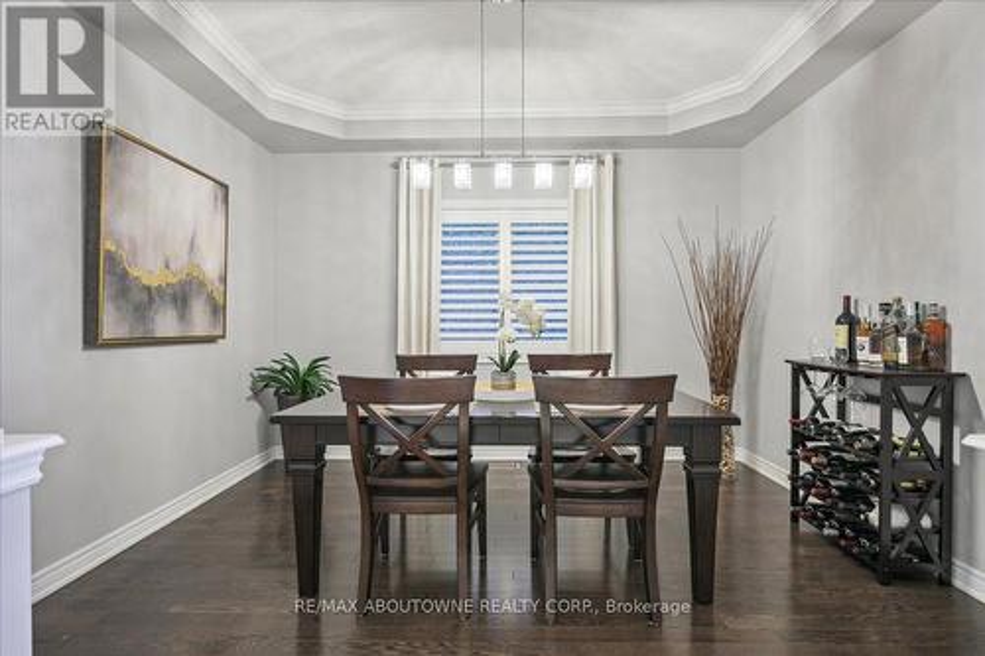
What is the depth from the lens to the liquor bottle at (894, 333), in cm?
322.1
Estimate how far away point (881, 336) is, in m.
3.367
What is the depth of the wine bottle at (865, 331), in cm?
348.4
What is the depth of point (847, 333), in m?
3.609
